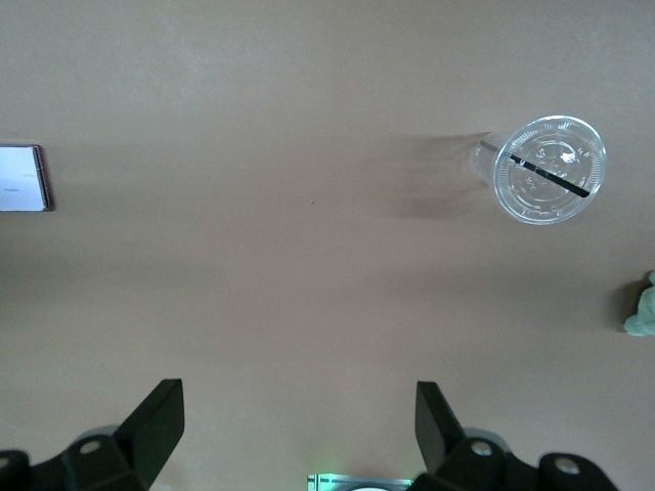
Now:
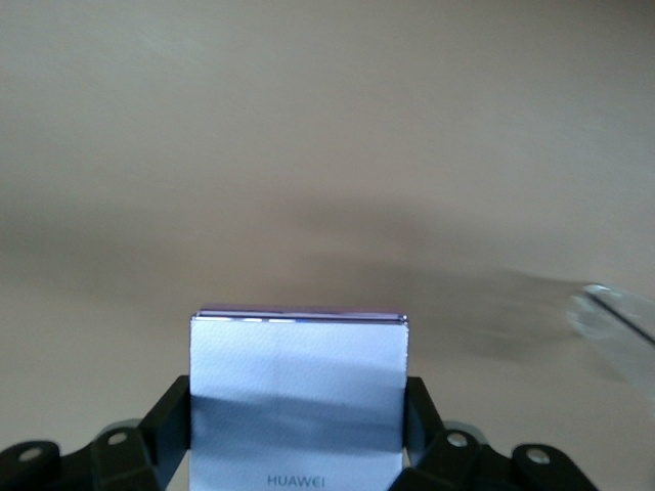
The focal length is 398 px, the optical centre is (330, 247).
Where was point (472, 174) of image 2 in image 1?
[349, 60]
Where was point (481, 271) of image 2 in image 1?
[381, 141]
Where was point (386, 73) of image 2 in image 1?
out of view
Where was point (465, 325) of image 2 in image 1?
[380, 192]
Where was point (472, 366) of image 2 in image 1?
[398, 228]
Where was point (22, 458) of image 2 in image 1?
on the gripper
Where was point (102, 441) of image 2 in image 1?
on the gripper
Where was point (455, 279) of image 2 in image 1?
[361, 153]
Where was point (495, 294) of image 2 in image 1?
[399, 159]
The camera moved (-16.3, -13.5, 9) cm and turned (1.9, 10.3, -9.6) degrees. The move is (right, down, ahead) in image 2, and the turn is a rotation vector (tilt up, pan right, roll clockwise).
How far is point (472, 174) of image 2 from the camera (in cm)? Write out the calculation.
Match in image 1: (349, 60)
Lens distortion: small
Corrected for the turn = (349, 60) rotated by (-1.9, -10.3, 9.6) degrees = (307, 75)
Parallax in x = 307 - 472 = -165 px
Pixels from centre = 307 - 330 = -23 px
Depth = (focal length × move right - pixels from centre × move ahead) / parallax = (398 × (-16.3) - (-23) × 9) / (-165) = (-6487.4 - (-207)) / (-165) = -6280.4 / (-165) = 38.1 cm
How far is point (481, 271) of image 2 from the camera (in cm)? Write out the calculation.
Match in image 1: (381, 141)
Lens distortion: small
Corrected for the turn = (381, 141) rotated by (-1.9, -10.3, 9.6) degrees = (325, 160)
Parallax in x = 325 - 481 = -156 px
Pixels from centre = 325 - 330 = -5 px
Depth = (focal length × move right - pixels from centre × move ahead) / parallax = (398 × (-16.3) - (-5) × 9) / (-156) = (-6487.4 - (-45)) / (-156) = -6442.4 / (-156) = 41.3 cm
